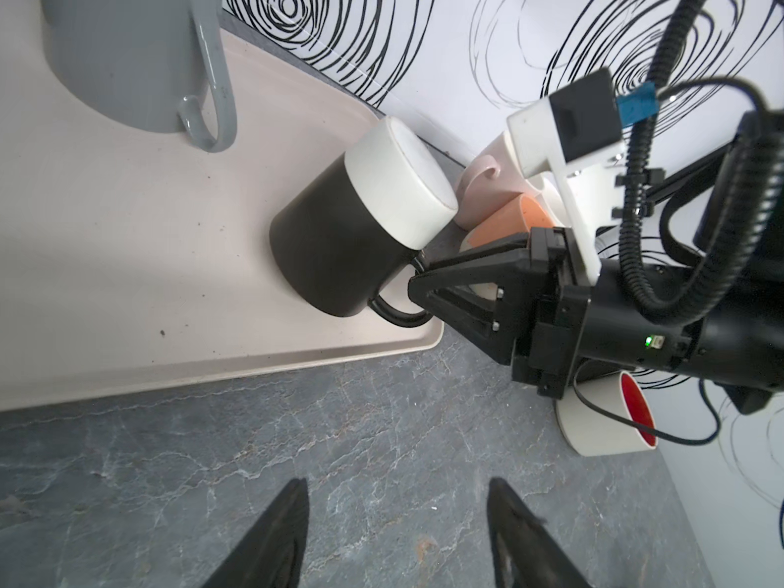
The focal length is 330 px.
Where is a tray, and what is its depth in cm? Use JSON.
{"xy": [105, 281], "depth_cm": 16.9}
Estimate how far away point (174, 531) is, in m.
0.153
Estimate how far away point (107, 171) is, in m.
0.189
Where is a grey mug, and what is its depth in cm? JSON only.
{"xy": [135, 54], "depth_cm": 17.9}
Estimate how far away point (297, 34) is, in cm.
37.3
